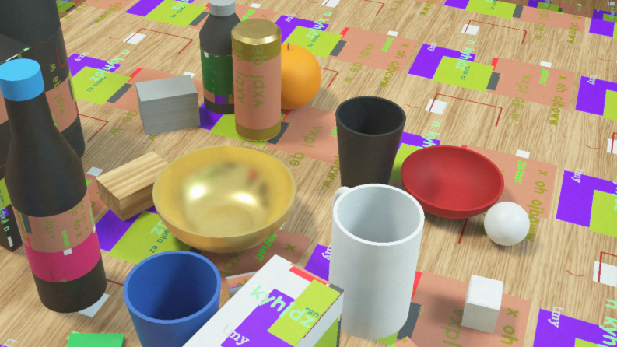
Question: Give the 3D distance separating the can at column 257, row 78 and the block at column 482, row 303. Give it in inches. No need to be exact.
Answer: 13

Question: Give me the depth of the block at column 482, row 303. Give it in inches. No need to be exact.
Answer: 25

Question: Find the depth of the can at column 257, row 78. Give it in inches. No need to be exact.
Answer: 31

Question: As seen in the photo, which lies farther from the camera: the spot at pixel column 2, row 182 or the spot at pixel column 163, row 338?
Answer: spot at pixel column 2, row 182

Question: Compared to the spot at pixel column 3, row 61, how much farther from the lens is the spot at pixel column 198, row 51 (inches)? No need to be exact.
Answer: 15

